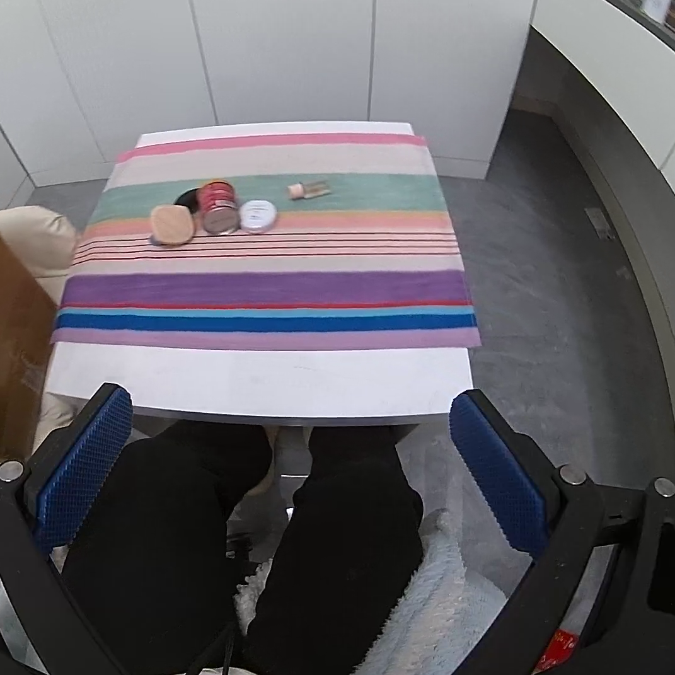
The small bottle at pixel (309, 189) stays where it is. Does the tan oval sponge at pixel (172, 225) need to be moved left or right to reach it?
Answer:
right
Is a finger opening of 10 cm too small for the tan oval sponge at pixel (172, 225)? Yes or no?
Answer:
no
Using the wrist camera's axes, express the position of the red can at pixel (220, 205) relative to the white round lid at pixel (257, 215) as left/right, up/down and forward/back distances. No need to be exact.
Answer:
left 5 cm, then up 1 cm, then back 3 cm
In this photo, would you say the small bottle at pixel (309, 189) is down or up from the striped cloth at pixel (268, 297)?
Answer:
up
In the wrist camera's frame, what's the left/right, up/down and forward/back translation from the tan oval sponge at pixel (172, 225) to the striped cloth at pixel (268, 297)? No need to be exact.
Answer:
right 14 cm, then down 10 cm, then back 5 cm
